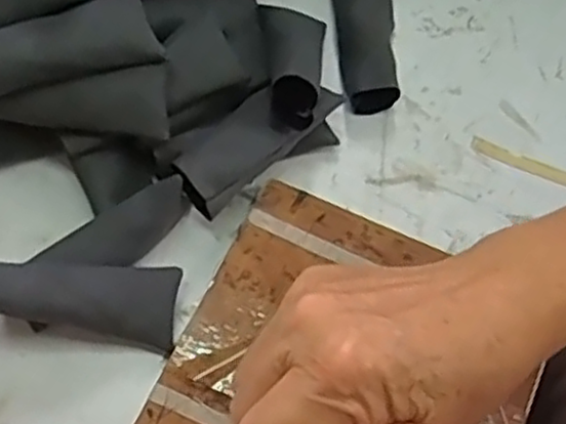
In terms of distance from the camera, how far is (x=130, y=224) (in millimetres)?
401

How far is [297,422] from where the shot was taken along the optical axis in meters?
0.21

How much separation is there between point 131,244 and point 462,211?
0.619ft

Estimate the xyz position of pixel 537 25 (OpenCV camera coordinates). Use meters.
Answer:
(0.165, -0.121, 0.483)

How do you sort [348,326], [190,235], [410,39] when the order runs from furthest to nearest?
1. [410,39]
2. [190,235]
3. [348,326]

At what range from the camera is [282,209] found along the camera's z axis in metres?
0.42

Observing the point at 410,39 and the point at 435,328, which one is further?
the point at 410,39

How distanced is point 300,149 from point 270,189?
0.04 m

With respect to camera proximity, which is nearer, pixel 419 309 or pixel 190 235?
pixel 419 309

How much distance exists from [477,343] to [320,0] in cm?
31.9

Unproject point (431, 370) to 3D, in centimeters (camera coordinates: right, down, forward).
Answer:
(4.4, 4.8, 22.2)

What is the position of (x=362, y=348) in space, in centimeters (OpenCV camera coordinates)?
(2.3, 4.0, 21.7)

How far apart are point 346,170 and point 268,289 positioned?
9.1 cm

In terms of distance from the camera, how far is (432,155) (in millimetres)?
448

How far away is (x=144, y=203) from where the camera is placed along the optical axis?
40.7 centimetres

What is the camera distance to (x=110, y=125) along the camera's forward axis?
40.7 centimetres

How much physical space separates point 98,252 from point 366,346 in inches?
8.46

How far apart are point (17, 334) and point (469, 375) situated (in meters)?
0.27

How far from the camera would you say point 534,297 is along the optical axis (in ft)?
0.81

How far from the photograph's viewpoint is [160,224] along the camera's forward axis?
1.321ft

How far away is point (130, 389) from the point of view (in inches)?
15.57

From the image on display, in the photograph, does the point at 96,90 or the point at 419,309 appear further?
the point at 96,90

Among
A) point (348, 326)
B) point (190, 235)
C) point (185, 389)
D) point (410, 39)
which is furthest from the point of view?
point (410, 39)
